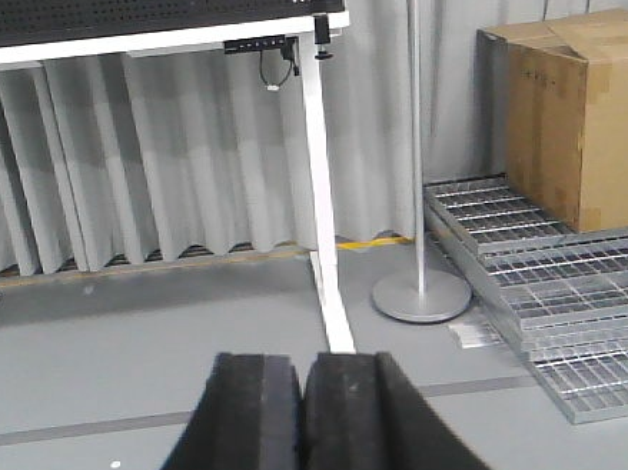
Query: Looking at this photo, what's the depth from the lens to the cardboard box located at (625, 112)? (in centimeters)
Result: Roughly 170.5 cm.
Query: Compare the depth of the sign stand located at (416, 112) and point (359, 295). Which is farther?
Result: Point (359, 295).
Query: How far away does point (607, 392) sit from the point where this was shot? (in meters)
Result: Roughly 1.557 m.
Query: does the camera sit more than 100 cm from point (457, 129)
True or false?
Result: True.
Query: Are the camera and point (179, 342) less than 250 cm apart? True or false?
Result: True.
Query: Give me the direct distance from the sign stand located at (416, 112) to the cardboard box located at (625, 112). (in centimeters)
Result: Roughly 49.0 cm.
